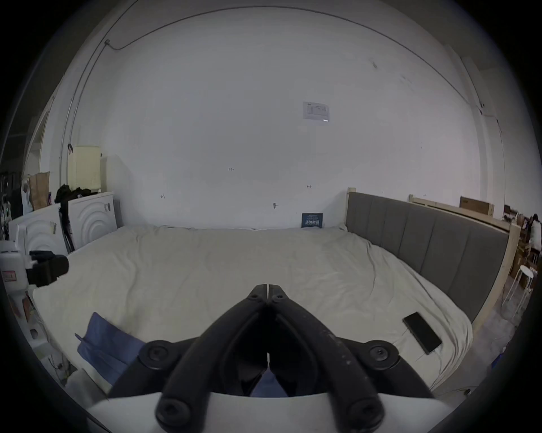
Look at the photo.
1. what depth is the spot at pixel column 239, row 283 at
Somewhere near 0.539m.
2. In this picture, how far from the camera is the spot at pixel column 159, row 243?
Estimated at 0.822m.
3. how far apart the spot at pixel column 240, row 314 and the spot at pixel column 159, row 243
It's about 1.011m.
